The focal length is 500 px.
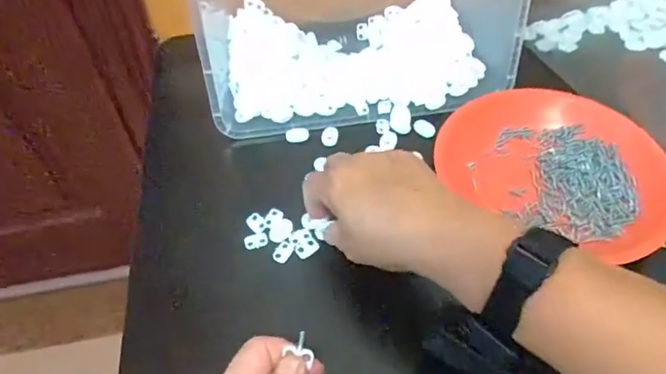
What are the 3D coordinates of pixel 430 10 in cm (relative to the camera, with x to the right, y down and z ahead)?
(11.1, -20.0, 56.9)

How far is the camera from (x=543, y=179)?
0.442m

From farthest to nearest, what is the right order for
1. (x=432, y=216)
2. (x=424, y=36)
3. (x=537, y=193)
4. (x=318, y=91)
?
(x=424, y=36) → (x=318, y=91) → (x=537, y=193) → (x=432, y=216)

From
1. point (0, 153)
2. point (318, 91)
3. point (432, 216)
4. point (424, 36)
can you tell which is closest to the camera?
point (432, 216)

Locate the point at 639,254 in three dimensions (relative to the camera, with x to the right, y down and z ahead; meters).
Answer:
(0.237, 0.052, 0.388)

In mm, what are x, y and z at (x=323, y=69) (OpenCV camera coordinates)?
(-10, -123, 528)

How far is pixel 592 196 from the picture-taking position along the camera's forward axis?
0.426 metres

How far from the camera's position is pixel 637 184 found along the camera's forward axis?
425 mm

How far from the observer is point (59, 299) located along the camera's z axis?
4.828 ft

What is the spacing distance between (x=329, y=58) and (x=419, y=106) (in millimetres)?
124

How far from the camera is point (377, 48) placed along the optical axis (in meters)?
0.569

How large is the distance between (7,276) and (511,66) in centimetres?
151.6

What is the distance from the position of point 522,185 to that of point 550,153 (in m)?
0.044

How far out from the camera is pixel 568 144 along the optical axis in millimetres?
463

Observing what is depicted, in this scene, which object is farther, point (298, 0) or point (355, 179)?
point (298, 0)

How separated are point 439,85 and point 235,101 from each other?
0.206 metres

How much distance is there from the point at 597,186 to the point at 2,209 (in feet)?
4.985

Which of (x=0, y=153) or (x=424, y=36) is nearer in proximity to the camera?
(x=424, y=36)

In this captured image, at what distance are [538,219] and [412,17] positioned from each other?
282mm

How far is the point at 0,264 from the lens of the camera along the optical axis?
1428 mm

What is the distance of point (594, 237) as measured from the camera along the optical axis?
40.3cm

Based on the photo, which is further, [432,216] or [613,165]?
[613,165]

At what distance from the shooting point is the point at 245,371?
0.277 m
